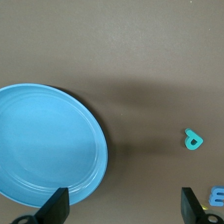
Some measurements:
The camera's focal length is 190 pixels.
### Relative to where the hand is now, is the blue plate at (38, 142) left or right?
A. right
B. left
B

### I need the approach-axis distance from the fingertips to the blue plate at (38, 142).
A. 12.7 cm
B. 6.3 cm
A

